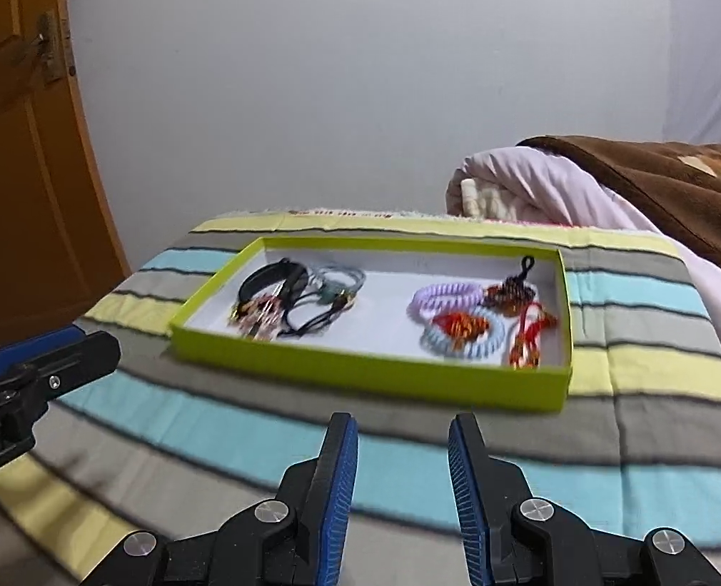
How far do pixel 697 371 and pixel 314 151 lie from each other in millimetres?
1255

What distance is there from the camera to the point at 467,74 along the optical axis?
1.26 meters

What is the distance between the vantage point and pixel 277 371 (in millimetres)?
287

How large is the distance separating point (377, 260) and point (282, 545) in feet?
1.09

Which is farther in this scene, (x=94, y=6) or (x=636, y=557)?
(x=94, y=6)

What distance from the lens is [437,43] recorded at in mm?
1194

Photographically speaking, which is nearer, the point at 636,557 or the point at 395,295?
the point at 636,557

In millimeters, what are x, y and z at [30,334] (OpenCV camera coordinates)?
(-1063, 112, 1113)

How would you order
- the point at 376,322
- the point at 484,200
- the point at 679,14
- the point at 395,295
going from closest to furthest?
the point at 376,322 → the point at 395,295 → the point at 484,200 → the point at 679,14

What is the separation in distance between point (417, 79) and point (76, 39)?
1093mm

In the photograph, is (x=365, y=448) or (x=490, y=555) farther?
(x=365, y=448)

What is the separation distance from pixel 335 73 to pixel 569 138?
2.596 feet

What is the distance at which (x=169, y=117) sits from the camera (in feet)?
3.87

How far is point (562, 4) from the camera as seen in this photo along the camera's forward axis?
114.6 centimetres

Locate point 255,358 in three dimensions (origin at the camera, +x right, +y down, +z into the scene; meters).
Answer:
(-0.070, 0.043, 0.287)

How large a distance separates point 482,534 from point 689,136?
2.12 metres

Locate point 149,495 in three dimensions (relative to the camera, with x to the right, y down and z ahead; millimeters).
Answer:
(-126, 115, 217)

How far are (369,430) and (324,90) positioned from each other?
3.959 ft

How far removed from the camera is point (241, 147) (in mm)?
1276

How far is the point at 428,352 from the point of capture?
29.3 centimetres

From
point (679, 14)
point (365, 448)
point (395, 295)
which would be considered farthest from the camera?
point (679, 14)

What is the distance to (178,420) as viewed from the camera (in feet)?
0.88

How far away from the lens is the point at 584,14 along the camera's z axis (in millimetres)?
1169
